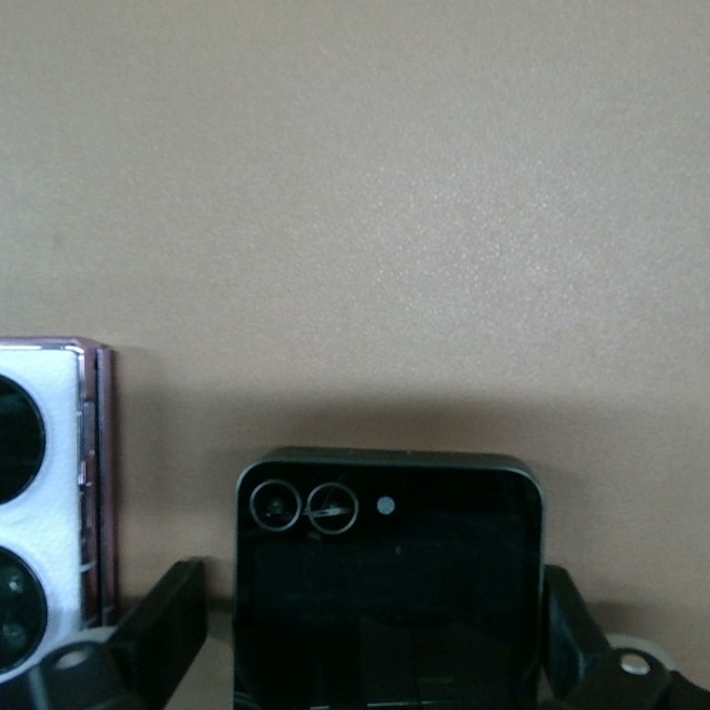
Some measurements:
the small black phone seen at (388, 579) offset left or right ... 0.6 cm right
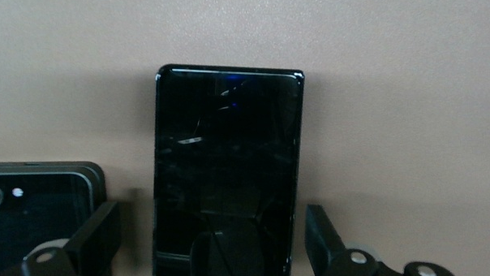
the long black phone seen at (227, 161) offset left or right ... 0.7 cm right
